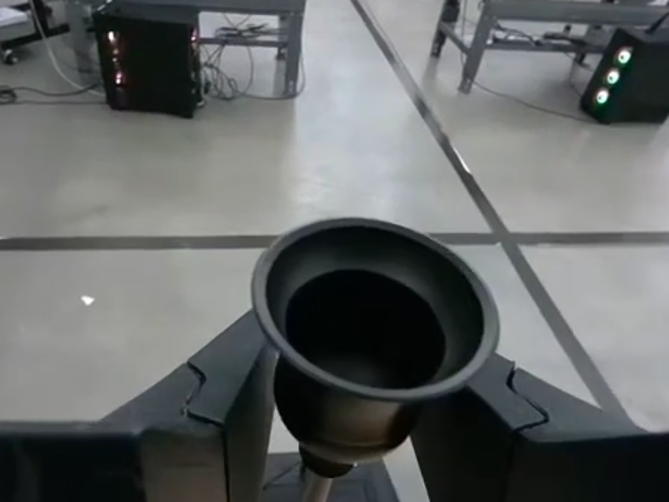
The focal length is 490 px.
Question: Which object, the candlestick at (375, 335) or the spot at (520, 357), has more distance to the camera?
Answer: The spot at (520, 357).

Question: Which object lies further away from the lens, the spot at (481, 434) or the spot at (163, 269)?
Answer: The spot at (163, 269).

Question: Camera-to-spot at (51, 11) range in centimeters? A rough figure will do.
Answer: 278 centimetres.

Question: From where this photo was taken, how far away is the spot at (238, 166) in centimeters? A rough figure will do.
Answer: 221 centimetres.

